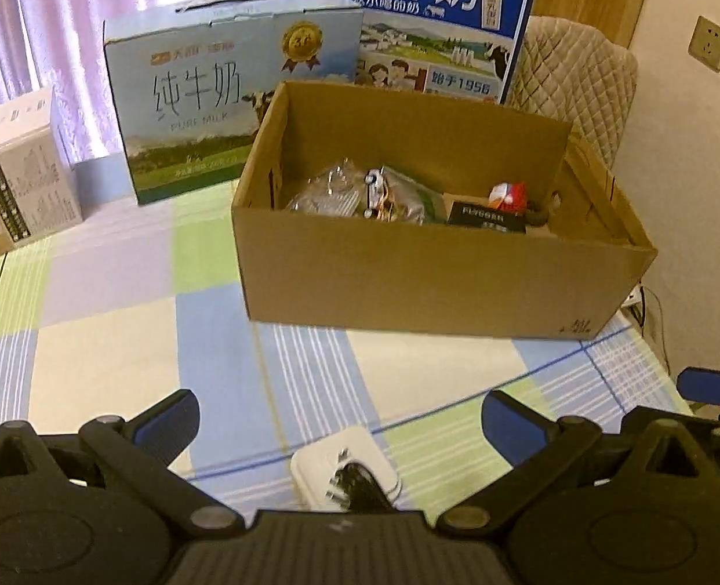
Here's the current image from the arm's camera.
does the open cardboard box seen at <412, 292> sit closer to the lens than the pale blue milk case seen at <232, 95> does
yes

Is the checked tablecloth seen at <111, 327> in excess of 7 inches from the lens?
yes

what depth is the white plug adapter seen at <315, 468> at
It's 26.7 centimeters away.

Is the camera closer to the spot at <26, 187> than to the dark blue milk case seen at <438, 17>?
yes

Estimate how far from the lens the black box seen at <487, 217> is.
The camera is 41.6 centimeters from the black box seen at <487, 217>.

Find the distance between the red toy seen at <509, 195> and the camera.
I'd estimate 45.1 centimeters.

